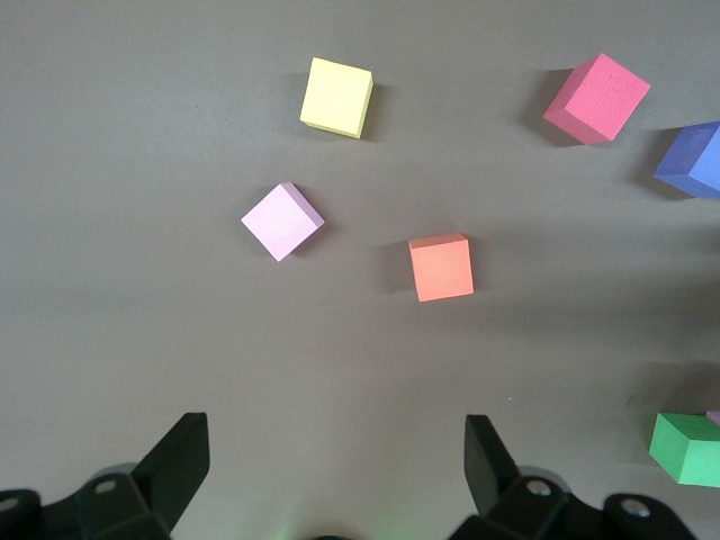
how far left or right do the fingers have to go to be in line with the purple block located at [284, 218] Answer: Best guess: 0.076 m left.
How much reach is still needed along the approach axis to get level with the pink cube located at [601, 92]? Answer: The pink cube located at [601, 92]: 0.282 m.
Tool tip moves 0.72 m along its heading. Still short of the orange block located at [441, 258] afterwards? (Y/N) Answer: N.
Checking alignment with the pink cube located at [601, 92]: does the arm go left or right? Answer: That's right.
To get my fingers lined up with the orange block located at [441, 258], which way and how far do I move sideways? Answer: About 0.093 m right, I think.
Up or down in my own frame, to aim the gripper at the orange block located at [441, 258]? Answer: Move up.
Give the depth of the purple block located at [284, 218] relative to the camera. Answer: Roughly 0.472 m from the viewpoint.
